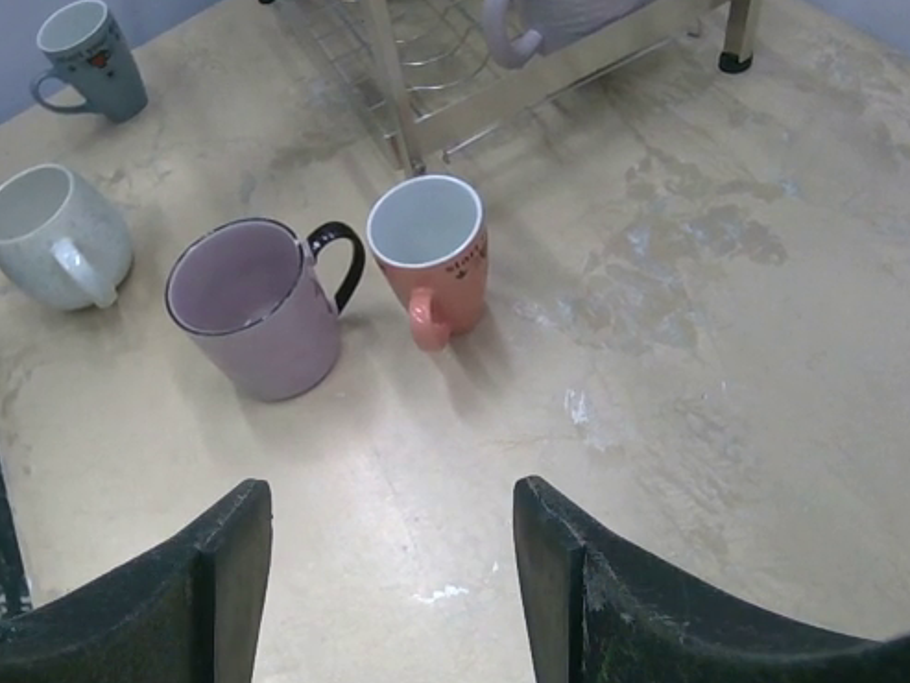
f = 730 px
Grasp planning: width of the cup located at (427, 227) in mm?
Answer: 60
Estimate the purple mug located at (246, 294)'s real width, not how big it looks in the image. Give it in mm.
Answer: 109
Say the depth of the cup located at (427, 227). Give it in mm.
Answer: 444
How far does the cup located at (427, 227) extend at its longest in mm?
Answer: 99
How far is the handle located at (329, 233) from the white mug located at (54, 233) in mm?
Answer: 208
